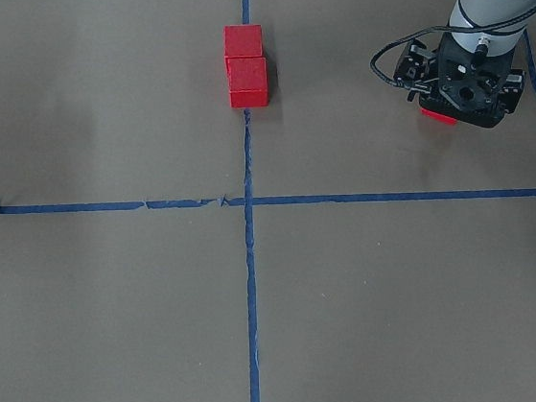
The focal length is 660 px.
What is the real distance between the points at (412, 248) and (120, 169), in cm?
38.1
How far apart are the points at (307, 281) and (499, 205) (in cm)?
26.4
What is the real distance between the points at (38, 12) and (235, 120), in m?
0.324
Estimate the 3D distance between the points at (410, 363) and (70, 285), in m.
0.408
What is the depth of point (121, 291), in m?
0.784
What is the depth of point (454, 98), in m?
0.677
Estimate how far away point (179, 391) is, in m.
0.742
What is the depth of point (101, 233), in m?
0.812
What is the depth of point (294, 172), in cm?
85.1
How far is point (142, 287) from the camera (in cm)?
78.6
